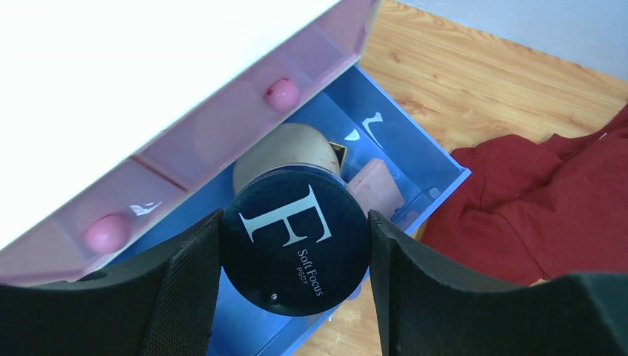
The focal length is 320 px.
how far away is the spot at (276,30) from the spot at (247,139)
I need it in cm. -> Close to 7.4 cm.
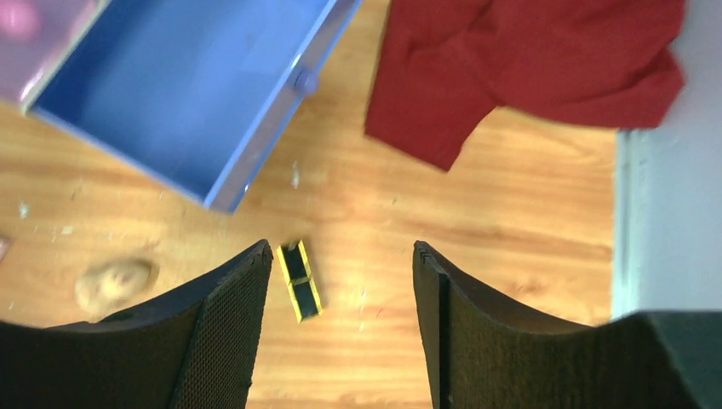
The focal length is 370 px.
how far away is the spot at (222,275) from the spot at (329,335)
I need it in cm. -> Close to 28.7 cm.
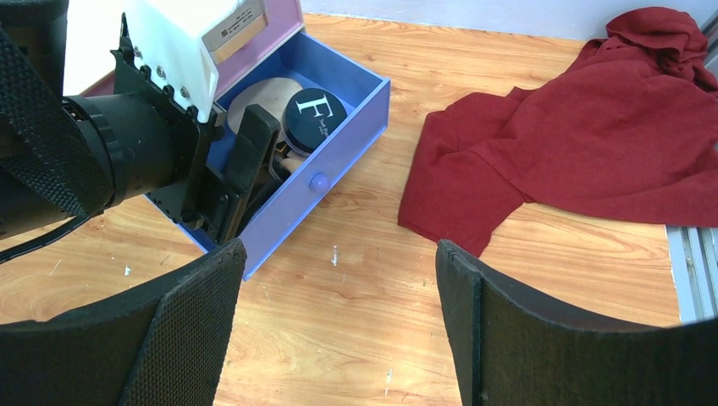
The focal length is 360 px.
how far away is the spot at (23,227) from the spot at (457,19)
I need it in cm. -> Close to 59.5 cm.
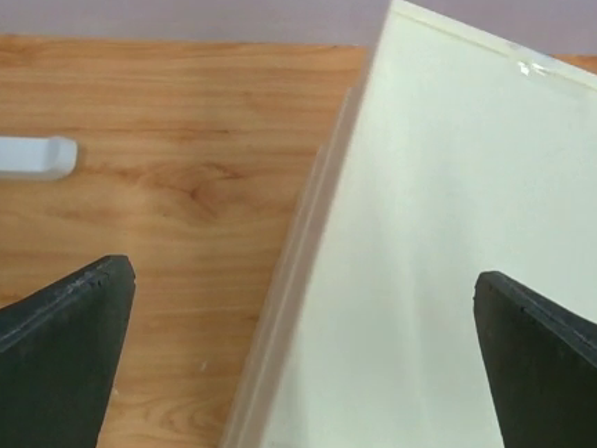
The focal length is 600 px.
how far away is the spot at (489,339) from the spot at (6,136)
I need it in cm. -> Close to 45.8 cm.
